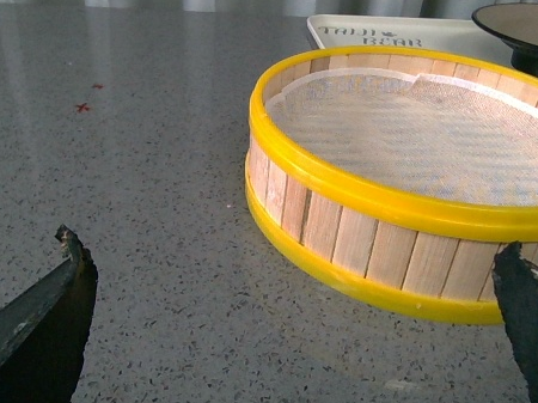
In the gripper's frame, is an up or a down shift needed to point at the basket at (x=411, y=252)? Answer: down
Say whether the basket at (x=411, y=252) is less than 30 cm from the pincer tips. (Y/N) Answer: Y
